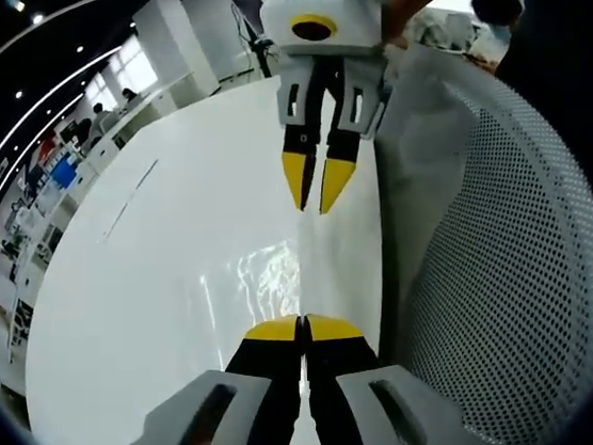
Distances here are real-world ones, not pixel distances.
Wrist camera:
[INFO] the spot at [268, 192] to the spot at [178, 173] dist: 27.2 cm.
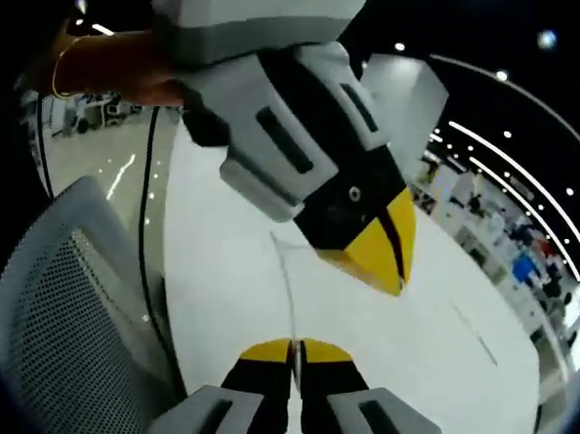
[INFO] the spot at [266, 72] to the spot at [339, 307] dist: 30.0 cm.
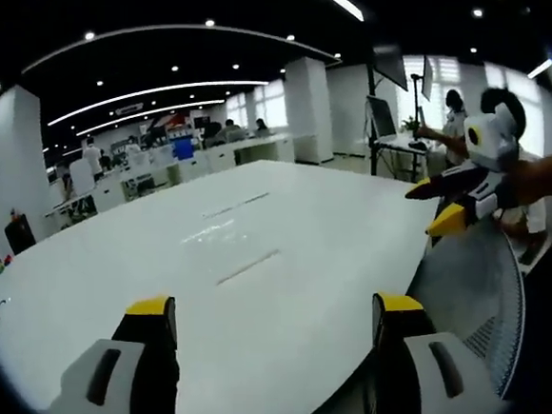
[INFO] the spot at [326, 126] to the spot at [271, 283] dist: 507.8 cm.
